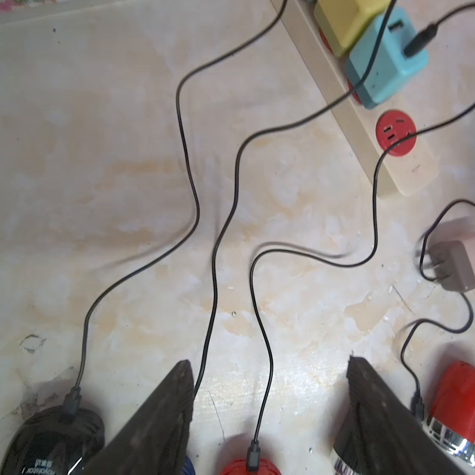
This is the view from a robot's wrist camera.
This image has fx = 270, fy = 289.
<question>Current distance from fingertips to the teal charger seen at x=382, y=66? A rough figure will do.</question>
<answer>The teal charger seen at x=382, y=66 is 188 mm away.</answer>
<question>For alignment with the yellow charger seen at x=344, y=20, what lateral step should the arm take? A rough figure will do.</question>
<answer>About 53 mm to the right.</answer>
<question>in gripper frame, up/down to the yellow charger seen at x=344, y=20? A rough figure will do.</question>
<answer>Offset is 126 mm up.</answer>
